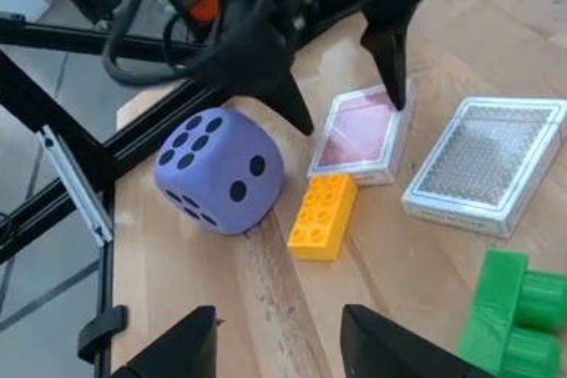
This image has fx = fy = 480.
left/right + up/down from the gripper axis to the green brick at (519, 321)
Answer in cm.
Right: 12.7cm; down: 6.0cm
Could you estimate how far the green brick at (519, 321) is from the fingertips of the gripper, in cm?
Approximately 17.5cm
